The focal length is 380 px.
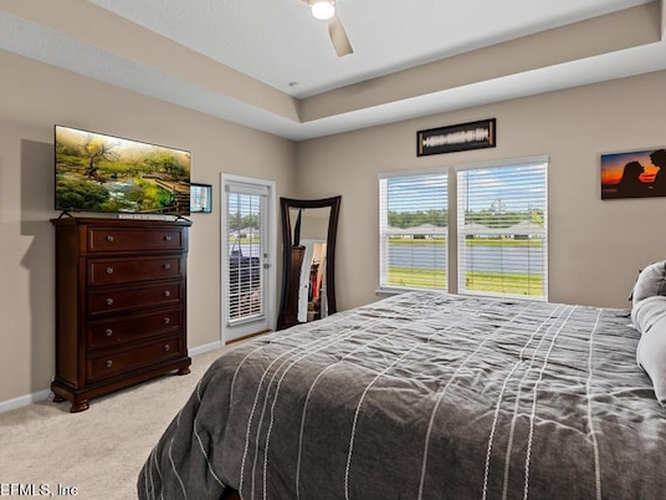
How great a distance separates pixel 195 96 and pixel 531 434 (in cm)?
388

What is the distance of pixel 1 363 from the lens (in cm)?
290

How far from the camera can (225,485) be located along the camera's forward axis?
1389 millimetres

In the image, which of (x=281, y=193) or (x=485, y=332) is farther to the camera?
(x=281, y=193)

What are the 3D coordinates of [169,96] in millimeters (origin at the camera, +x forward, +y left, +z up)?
(3754, 1600, 1504)

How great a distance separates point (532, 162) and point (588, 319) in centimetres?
208

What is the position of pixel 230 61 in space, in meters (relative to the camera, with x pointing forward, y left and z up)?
(3.63, 0.97, 1.79)

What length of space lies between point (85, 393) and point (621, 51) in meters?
4.78

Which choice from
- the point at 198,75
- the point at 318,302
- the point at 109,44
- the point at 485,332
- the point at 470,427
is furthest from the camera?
the point at 318,302

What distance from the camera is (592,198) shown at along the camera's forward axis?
3.52 metres

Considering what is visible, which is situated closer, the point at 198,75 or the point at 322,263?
the point at 198,75

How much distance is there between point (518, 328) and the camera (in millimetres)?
1970

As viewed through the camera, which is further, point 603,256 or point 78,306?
point 603,256

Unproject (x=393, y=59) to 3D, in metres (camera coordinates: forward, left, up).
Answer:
(3.62, -0.57, 1.80)

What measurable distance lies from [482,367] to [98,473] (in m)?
2.12

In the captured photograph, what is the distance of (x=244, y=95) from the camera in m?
3.91

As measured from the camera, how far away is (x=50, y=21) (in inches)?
99.6

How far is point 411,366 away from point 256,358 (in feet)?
1.96

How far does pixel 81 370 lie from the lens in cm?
290

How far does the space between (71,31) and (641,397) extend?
3.63 m

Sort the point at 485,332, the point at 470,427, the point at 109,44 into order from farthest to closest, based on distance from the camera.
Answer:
the point at 109,44, the point at 485,332, the point at 470,427

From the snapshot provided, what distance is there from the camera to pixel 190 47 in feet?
11.1

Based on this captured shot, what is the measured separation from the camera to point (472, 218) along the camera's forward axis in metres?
4.21
